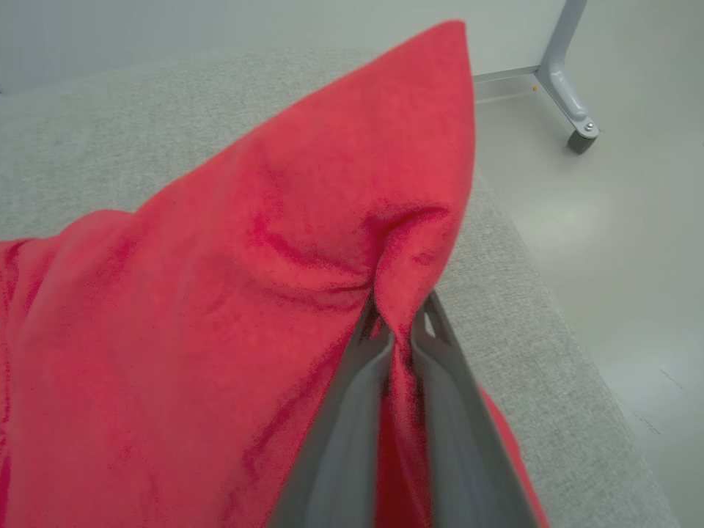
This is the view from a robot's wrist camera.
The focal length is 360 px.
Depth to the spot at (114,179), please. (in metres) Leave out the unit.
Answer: 0.216
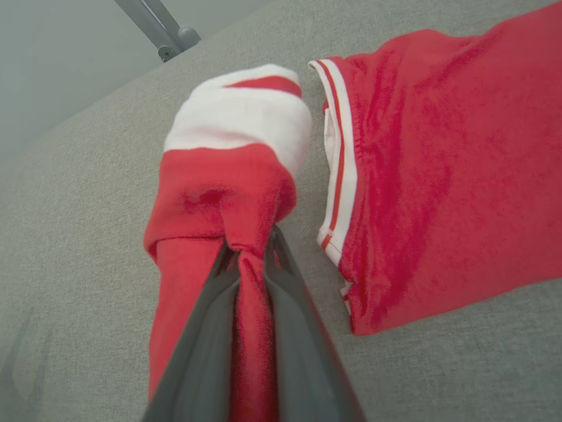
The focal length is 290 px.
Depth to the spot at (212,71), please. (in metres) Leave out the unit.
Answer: 0.305
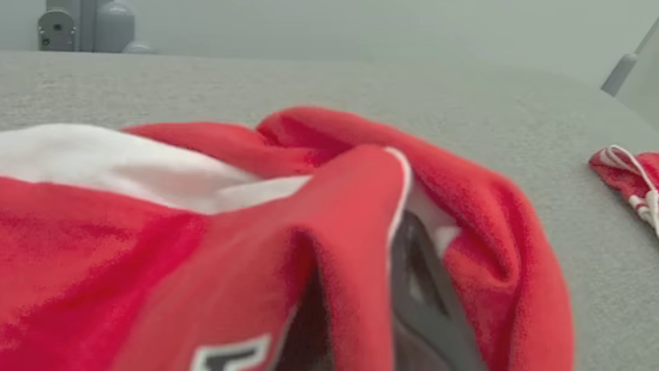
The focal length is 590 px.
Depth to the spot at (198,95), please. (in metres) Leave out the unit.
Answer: 0.347
